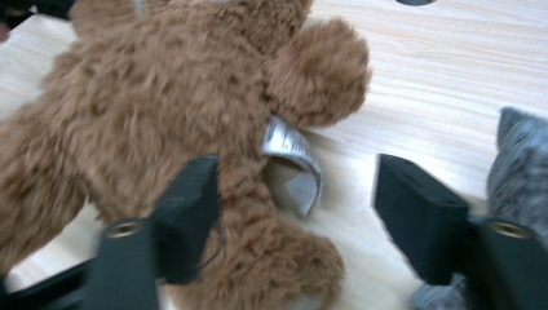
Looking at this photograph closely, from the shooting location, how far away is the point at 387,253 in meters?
0.177

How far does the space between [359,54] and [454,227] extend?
13.1cm

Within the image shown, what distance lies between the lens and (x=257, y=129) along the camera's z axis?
0.184 meters

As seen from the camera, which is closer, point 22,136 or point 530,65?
point 22,136

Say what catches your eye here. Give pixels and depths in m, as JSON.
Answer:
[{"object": "bear", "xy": [162, 116], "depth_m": 0.159}, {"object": "white label", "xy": [294, 151], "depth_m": 0.184}]

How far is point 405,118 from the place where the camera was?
229 millimetres

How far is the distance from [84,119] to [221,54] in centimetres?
9.0

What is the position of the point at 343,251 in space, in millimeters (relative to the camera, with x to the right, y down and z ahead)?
(45, 63, 182)

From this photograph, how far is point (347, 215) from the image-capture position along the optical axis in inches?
7.65

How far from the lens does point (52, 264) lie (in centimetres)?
21.2

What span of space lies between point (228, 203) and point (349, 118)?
0.135 metres

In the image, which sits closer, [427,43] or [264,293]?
[264,293]

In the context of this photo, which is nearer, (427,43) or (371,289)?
(371,289)

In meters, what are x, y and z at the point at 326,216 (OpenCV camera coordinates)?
(0.037, 0.043, 0.196)

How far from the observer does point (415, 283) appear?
0.166m

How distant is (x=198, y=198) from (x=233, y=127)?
0.332 ft

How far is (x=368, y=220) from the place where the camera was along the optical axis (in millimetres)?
190

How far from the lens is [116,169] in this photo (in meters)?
0.147
